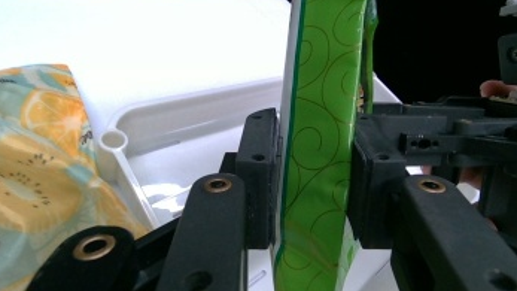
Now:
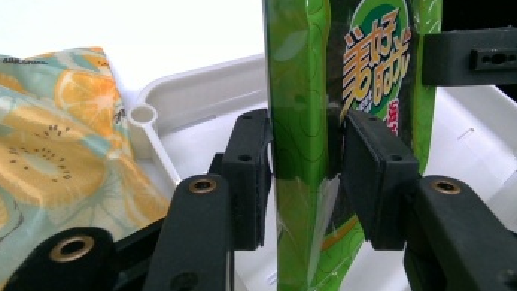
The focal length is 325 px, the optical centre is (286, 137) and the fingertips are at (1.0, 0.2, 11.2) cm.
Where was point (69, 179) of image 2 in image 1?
[48, 205]
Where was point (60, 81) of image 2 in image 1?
[28, 100]
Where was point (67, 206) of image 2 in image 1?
[47, 231]
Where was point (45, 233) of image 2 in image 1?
[25, 258]
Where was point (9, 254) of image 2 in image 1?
out of view
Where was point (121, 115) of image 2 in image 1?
[88, 137]
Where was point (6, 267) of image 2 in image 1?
out of view
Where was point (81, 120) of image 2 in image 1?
[49, 141]
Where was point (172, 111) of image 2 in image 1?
[139, 135]
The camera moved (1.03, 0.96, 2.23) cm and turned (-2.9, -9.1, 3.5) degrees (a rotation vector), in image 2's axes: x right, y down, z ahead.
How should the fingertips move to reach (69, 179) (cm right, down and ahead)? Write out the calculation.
In image 1: (48, 205)
Lens distortion: small
With the camera's turn undone = (48, 205) rotated by (2.9, 9.1, -3.5) degrees = (125, 194)
Disparity in x = 125 − 69 = 56 px
Pixels from centre = 125 − 286 = -161 px
Depth = (focal length × move right − pixels from centre × move ahead) ÷ disparity = (325 × 1.03 − (-161) × 2.23) ÷ 56 = (334.75 − (-359.03)) ÷ 56 = 693.78 ÷ 56 = 12.4 cm
Right of the camera = (x − centre x) × depth ÷ focal length = (69 − 286) × 12.4 ÷ 325 = -8.3 cm
Down from the camera = (y − centre y) × depth ÷ focal length = (179 − 137) × 12.4 ÷ 325 = 1.6 cm
Offset = (right, down, depth) − fingertips = (-8.3, 1.6, 12.4) − (1.0, 0.2, 11.2) = (-9.3, 1.4, 1.2) cm
Between the fingers? no
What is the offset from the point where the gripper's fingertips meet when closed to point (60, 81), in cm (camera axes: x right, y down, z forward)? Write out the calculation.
In image 1: (28, 100)
Lens distortion: small
With the camera's turn undone = (28, 100) rotated by (2.9, 9.1, -3.5) degrees = (100, 101)
Disparity in x = 100 − 60 = 40 px
Pixels from centre = 100 − 286 = -186 px
Depth = (focal length × move right − pixels from centre × move ahead) ÷ disparity = (325 × 1.03 − (-186) × 2.23) ÷ 40 = (334.75 − (-414.78)) ÷ 40 = 749.53 ÷ 40 = 18.7 cm
Right of the camera = (x − centre x) × depth ÷ focal length = (60 − 286) × 18.7 ÷ 325 = -13.0 cm
Down from the camera = (y − centre y) × depth ÷ focal length = (81 − 137) × 18.7 ÷ 325 = -3.2 cm
Offset = (right, down, depth) − fingertips = (-13.0, -3.2, 18.7) − (1.0, 0.2, 11.2) = (-14.0, -3.4, 7.5) cm
Between the fingers? no
